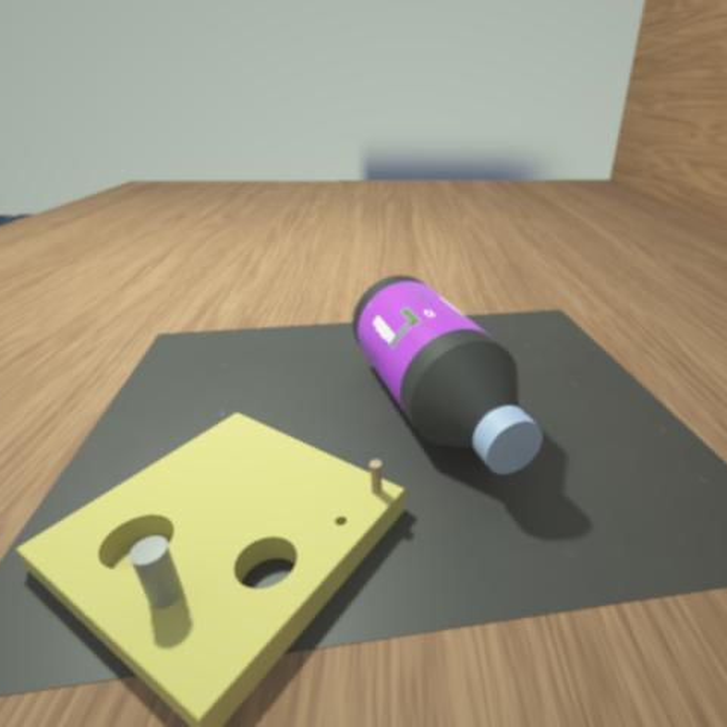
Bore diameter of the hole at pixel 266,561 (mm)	25
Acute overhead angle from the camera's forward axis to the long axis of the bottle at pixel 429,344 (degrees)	16
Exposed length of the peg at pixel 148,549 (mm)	24
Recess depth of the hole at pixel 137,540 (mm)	12
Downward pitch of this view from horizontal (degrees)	29
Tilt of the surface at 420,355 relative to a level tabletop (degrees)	44
